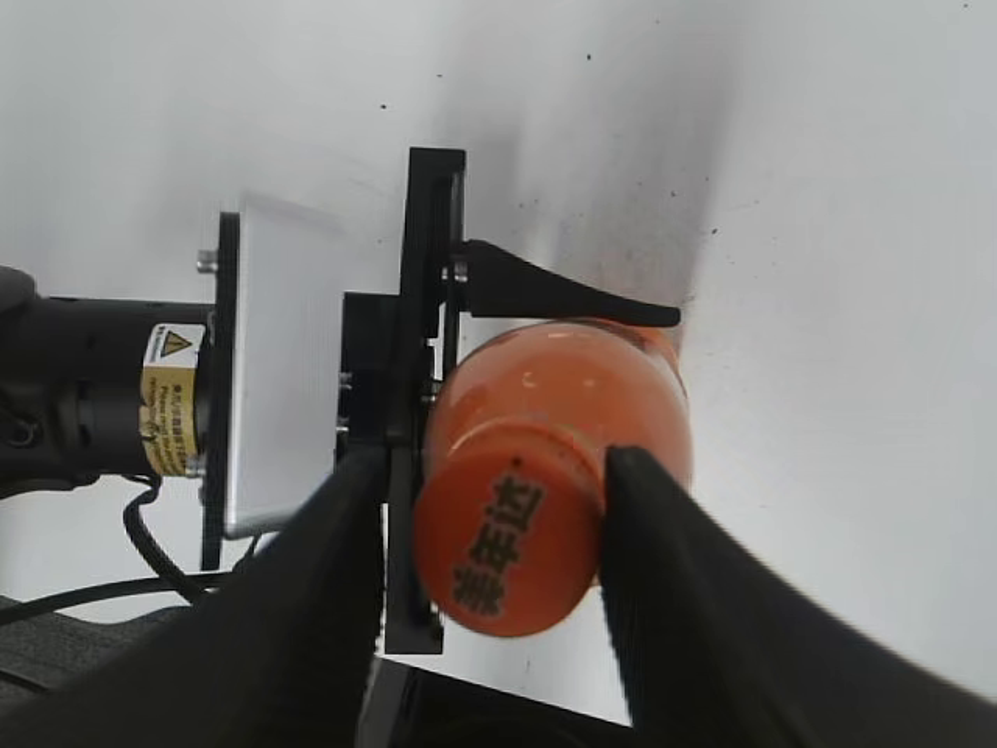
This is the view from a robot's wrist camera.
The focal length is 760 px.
<question>What translation of the gripper, in its own frame, lands the fingertips on the bottle in cm?</question>
<answer>0.6 cm right, 0.9 cm up, 0.5 cm back.</answer>
<question>What's the straight-line gap from fingertip to the orange cap in cm?</question>
<answer>0.8 cm.</answer>
<question>fingertips—the label located at (167, 429) distance?
[1] 13.6 cm [2] 31.2 cm [3] 8.9 cm [4] 20.6 cm</question>
<answer>[1]</answer>
